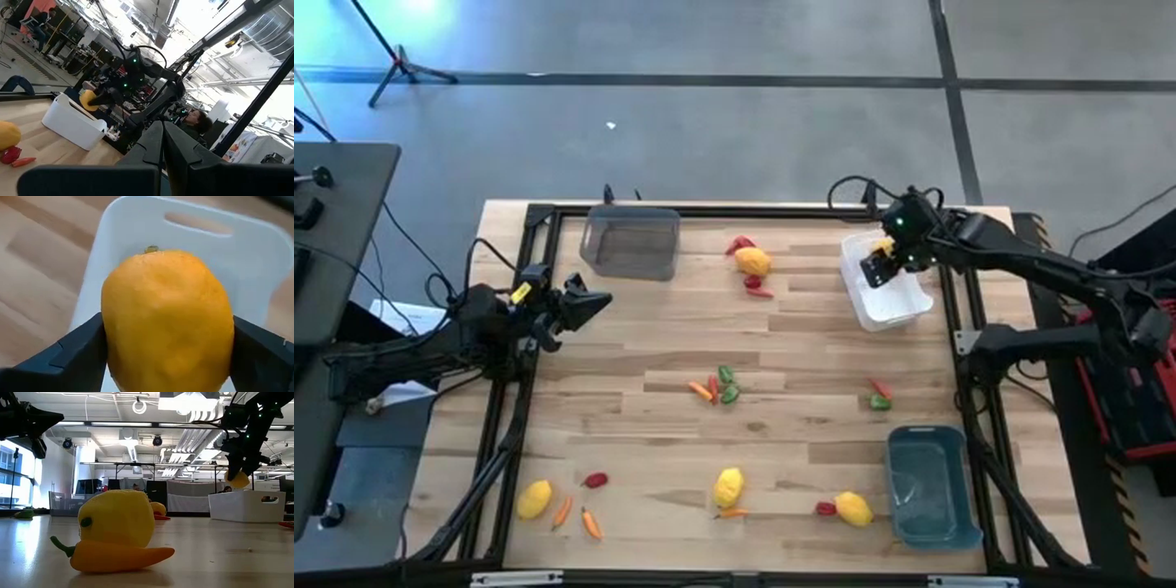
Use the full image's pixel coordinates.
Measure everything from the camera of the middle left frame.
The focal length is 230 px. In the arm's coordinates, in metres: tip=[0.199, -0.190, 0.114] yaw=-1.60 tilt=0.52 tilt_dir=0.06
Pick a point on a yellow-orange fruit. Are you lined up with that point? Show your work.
Yellow-orange fruit: pixel (168, 328)
Going straight down, the gripper lands at: (168, 322)
Offset right in the image: about -0.001 m
Offset up in the image: about -0.002 m
Image right, in the arm's axes = (cos(yaw), sin(yaw)) = (cos(-1.60), sin(-1.60)) = (-0.029, -1.000)
Image up, in the arm's axes = (-sin(yaw), cos(yaw)) = (1.000, -0.029)
Move = offset right * image right + offset up * image up = -0.001 * (-0.029, -1.000) + (-0.002) * (1.000, -0.029) = (-0.002, 0.001) m
Goal = tip + move = (0.199, -0.190) + (-0.002, 0.001) = (0.197, -0.189) m
Length of the move = sqrt((-0.002)^2 + 0.001^2) = 0.002 m
Lined up (within 0.02 m)? 0.002 < 0.02, so yes
